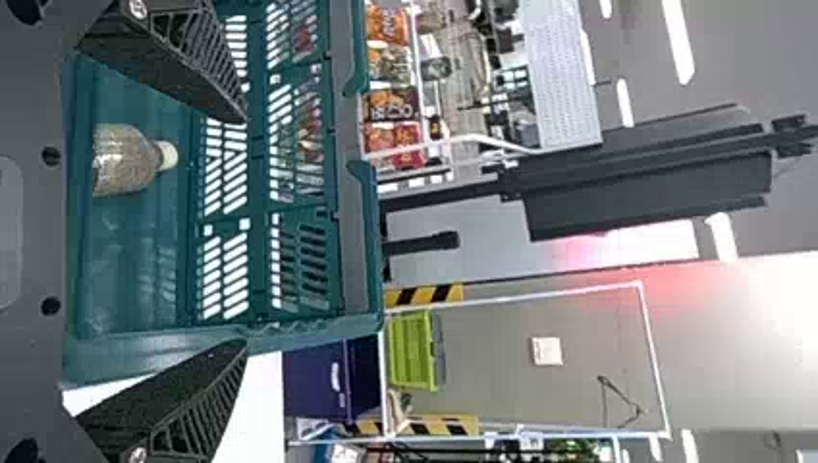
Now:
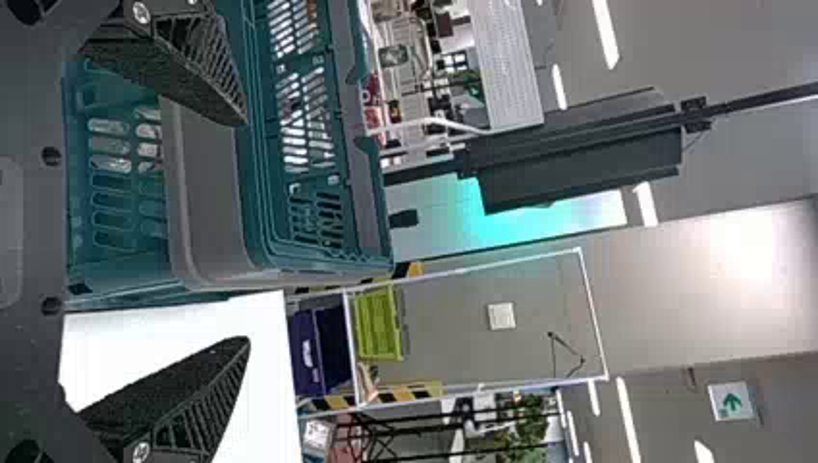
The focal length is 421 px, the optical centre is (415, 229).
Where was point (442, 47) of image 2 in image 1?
[503, 62]
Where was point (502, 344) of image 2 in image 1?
[546, 383]
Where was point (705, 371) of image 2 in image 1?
[794, 436]
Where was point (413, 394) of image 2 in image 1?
[447, 428]
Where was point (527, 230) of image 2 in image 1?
[581, 259]
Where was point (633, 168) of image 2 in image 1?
[708, 197]
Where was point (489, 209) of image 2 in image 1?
[534, 236]
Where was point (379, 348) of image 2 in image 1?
[411, 376]
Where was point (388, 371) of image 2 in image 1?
[421, 400]
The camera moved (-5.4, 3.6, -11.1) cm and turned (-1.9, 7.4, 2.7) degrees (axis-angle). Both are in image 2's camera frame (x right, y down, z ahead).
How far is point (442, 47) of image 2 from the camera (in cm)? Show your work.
Match in image 1: (503, 62)
Lens distortion: small
With the camera's turn undone = (503, 62) rotated by (1.9, -7.4, -2.7) degrees = (440, 46)
Parallax in x = 440 - 442 = -2 px, too small to triangulate
Depth by eye ≈ 779.2 cm
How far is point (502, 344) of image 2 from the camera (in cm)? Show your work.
Match in image 1: (546, 383)
Lens distortion: small
With the camera's turn undone = (546, 383) rotated by (1.9, -7.4, -2.7) degrees = (494, 358)
Parallax in y = 358 - 344 = 14 px
Pixels from centre = 358 - 229 = 129 px
Depth = (focal length · move down - pixels from centre · move ahead) / parallax = (421 · 3.6 - 129 · (-11.1)) / 14 = (1515.6 - (-1431.9)) / 14 = 2947.5 / 14 = 210.5 cm
